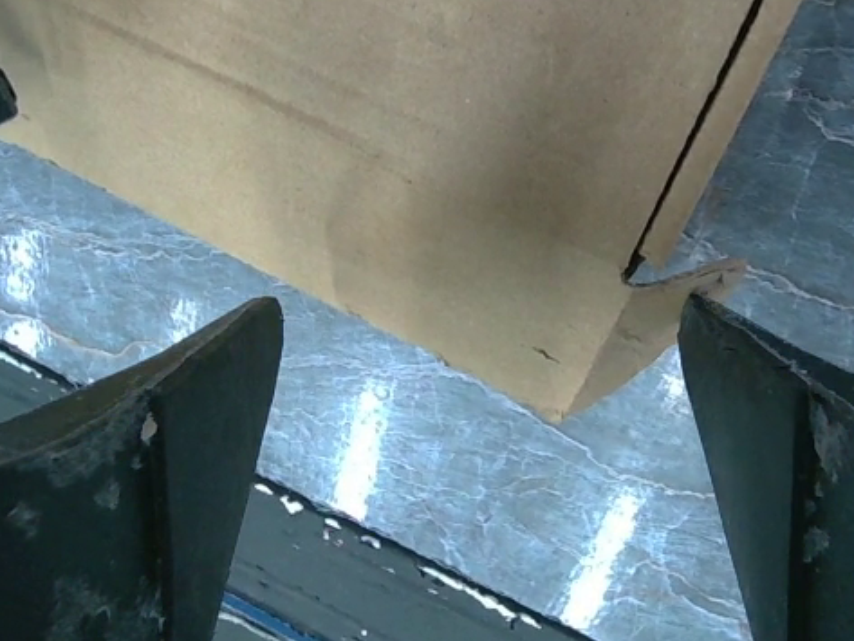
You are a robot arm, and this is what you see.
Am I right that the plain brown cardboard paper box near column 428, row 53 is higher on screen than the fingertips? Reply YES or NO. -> YES
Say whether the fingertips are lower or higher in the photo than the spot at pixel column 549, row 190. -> lower
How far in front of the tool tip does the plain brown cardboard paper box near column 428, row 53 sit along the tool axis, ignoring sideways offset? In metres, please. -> 0.027 m
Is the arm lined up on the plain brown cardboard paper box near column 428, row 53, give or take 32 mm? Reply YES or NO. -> NO
